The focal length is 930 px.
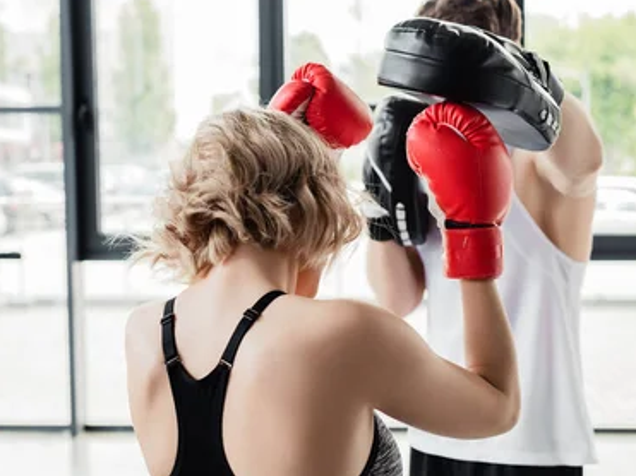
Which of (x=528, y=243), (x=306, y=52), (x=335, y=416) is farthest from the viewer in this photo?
(x=306, y=52)

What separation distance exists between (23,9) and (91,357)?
1.90 meters

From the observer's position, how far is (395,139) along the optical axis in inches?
63.4

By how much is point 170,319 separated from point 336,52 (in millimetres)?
3459

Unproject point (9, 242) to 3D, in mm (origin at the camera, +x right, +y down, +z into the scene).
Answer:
(-1530, 22, 4669)

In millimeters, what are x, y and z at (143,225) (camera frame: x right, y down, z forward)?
(-856, -63, 4597)

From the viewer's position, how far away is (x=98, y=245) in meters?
4.48

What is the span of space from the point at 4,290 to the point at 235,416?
13.2 feet

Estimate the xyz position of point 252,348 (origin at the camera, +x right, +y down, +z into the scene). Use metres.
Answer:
(-0.07, 0.12, 1.00)

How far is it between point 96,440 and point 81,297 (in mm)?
681

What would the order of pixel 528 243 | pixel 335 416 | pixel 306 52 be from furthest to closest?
pixel 306 52
pixel 528 243
pixel 335 416

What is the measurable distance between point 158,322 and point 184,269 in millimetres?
71

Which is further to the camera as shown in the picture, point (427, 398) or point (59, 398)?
point (59, 398)

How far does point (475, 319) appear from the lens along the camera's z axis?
1117 mm

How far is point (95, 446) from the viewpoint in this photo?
4.27m

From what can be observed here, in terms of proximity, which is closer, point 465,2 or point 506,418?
point 506,418

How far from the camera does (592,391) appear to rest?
15.0 ft

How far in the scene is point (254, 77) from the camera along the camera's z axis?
4461mm

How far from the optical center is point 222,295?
1.07 m

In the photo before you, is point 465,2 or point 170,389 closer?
point 170,389

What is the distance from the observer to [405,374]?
3.26ft

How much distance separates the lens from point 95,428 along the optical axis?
4521 mm

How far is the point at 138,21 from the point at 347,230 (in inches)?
143
